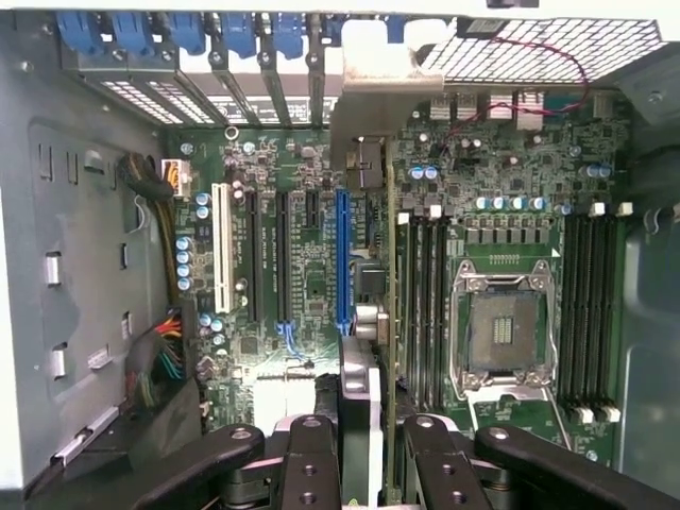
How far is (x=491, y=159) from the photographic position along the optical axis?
0.949 ft

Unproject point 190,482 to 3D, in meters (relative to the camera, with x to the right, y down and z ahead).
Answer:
(-0.029, 0.044, 0.082)

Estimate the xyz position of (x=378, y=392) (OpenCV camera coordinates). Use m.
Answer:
(0.011, 0.037, 0.118)

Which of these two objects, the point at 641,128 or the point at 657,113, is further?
the point at 641,128

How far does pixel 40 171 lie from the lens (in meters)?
0.160

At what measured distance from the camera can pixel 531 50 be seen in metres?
0.198

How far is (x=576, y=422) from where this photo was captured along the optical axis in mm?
294

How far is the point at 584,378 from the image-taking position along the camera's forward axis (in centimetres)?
30.4

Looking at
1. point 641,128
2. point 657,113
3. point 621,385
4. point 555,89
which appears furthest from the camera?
point 621,385

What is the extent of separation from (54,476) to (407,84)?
0.188 metres

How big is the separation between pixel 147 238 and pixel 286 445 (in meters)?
0.197

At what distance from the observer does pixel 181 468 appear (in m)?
0.084

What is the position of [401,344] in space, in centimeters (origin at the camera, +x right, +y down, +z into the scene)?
(4.4, 6.0, 29.5)

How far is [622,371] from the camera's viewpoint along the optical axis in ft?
0.995

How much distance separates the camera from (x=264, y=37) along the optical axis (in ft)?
0.553

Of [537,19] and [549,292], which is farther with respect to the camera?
[549,292]

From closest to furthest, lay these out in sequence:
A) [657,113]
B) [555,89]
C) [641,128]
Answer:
[657,113] → [555,89] → [641,128]

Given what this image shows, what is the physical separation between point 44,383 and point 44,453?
1.05 inches

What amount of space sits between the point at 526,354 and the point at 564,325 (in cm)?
3.4

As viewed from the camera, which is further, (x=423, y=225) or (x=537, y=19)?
(x=423, y=225)

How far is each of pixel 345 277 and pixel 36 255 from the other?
17.7 centimetres

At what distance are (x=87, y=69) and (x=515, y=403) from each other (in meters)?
0.327

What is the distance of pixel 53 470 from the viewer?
16.2cm
